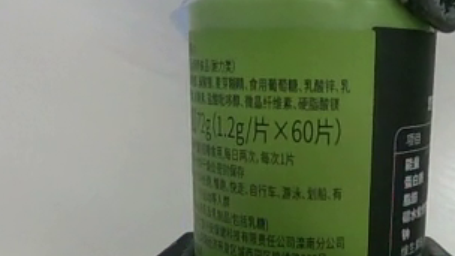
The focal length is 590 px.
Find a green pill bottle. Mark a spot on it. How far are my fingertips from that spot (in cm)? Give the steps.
Where the fingertips would meet: pixel (307, 253), depth ≈ 14.9 cm
Green pill bottle: pixel (312, 63), depth ≈ 9.8 cm
Ahead = object depth - fingertip depth = 9.8 - 14.9 = -5.1 cm
Right of the fingertips ≈ 0.0 cm
Down from the fingertips ≈ -3.8 cm
Total distance = sqrt(ahead^2 + right^2 + down^2) = sqrt((-5.1)^2 + 0.0^2 + (-3.8)^2) = 6.4 cm
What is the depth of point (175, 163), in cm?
34.6
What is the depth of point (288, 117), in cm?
10.0
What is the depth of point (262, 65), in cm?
10.0
